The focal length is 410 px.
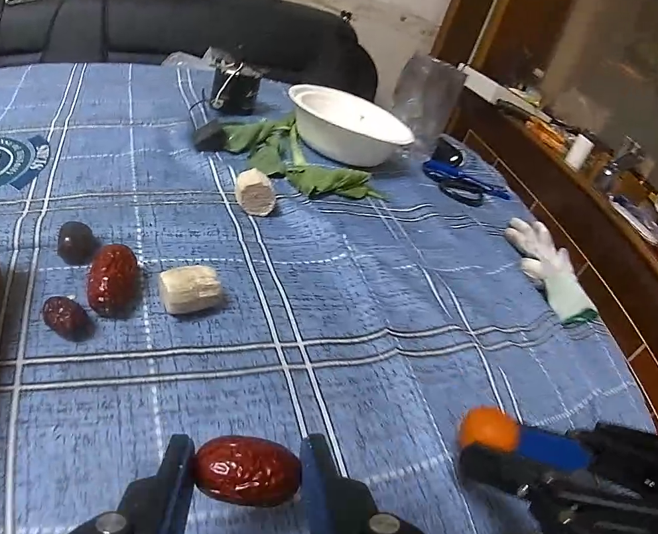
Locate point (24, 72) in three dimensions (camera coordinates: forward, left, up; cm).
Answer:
(41.6, 40.2, 30.8)

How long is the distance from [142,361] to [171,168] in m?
0.200

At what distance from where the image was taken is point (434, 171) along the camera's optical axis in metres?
0.539

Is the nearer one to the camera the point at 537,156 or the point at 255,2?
the point at 537,156

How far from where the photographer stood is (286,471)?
10.1 centimetres

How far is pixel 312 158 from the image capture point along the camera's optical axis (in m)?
0.433

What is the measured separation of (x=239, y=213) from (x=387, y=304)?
5.06 inches

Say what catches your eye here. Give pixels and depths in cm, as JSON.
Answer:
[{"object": "blue checked cloth-covered worktop", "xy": [318, 282], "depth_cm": 27.7}]

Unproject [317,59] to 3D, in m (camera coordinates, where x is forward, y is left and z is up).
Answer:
(1.227, 0.006, 0.689)

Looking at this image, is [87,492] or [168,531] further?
[87,492]

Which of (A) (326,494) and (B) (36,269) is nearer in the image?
(A) (326,494)

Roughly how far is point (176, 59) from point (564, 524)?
97.2cm

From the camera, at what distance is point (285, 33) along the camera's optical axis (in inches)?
45.57

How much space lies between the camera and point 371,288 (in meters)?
0.289

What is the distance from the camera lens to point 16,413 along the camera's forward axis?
0.134 meters

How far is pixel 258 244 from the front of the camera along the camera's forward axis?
285mm

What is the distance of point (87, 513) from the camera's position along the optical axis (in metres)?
0.118

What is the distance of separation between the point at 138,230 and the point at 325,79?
3.825 ft
